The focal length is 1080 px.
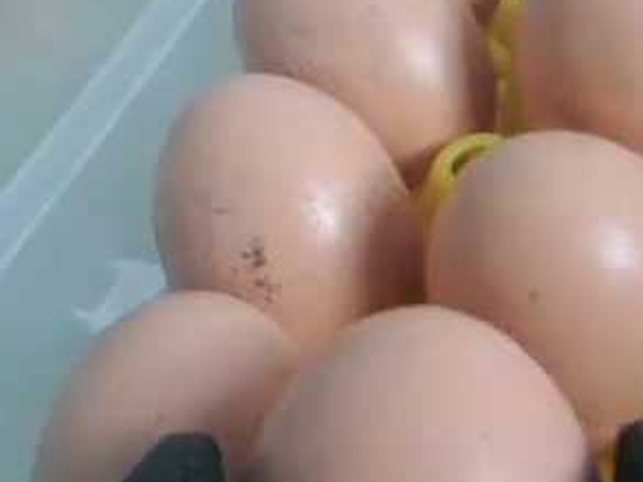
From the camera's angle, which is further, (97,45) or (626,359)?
(97,45)

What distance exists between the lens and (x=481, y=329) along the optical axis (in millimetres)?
116

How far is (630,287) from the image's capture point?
0.143 m

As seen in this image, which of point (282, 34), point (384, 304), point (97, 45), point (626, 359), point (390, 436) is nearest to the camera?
point (390, 436)

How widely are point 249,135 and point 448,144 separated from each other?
0.134 feet

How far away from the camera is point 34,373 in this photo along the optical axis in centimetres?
19.0

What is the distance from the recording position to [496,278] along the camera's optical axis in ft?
0.480

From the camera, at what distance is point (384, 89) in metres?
0.188

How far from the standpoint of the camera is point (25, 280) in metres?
0.178

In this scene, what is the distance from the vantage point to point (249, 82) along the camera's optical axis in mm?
178

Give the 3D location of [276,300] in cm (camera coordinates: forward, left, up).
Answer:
(16.3, 0.7, -0.9)

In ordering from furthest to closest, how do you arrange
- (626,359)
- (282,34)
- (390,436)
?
(282,34) > (626,359) > (390,436)

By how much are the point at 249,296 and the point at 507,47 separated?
0.076 m

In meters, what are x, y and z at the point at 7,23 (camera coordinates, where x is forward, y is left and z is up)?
(0.328, 0.092, 0.065)

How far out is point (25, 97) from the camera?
304 mm

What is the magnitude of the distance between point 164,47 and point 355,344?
99 mm

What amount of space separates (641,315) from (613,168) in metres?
0.021

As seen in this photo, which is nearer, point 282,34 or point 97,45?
point 282,34

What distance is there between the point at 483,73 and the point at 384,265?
0.047 metres

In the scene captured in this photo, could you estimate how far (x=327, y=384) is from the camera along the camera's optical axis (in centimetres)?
11.0

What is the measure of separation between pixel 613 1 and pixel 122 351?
0.092 m

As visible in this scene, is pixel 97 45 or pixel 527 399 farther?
pixel 97 45

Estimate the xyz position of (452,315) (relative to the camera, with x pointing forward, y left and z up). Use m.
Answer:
(0.117, -0.014, -0.008)
